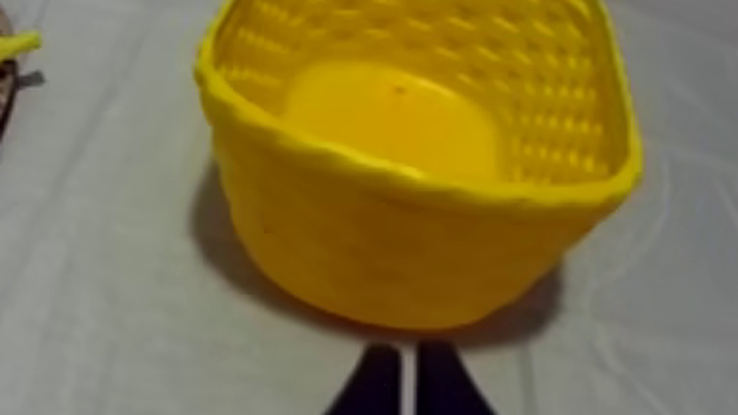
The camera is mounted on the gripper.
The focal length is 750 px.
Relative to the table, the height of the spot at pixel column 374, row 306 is 2 cm.
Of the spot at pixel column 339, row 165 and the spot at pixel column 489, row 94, the spot at pixel column 489, row 94 is lower.
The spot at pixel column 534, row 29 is 6 cm above the table.
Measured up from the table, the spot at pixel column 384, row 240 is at 7 cm.
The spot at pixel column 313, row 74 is 0 cm above the table.
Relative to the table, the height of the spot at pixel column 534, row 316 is 0 cm.
